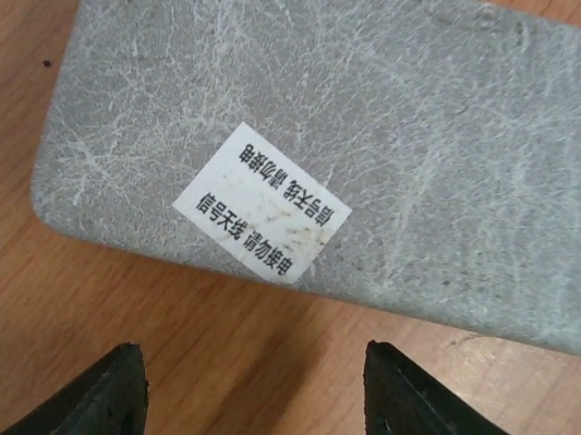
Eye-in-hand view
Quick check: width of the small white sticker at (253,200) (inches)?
1 inch.
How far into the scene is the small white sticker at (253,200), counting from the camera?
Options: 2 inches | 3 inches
3 inches
